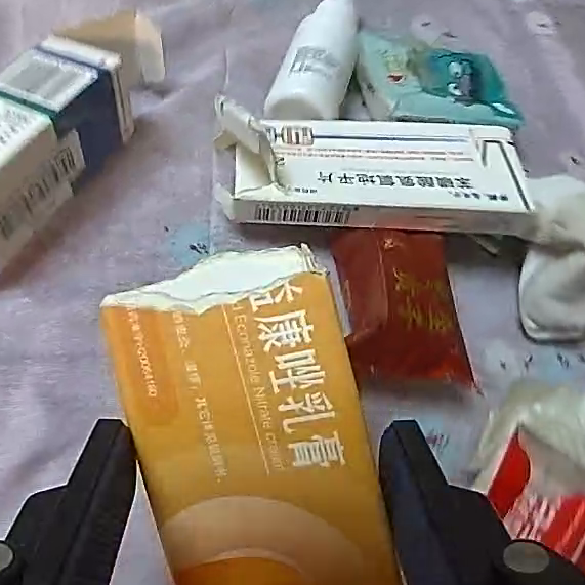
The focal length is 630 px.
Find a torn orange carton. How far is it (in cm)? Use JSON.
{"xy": [262, 470], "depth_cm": 10.5}
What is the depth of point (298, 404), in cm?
10.5
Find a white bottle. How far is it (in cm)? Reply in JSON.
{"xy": [315, 56], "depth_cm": 24.6}
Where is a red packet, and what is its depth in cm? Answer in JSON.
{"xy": [404, 308], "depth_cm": 19.4}
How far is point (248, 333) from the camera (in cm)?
10.8
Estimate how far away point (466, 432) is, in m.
0.215
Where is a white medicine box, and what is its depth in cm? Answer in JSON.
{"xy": [387, 182], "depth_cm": 21.5}
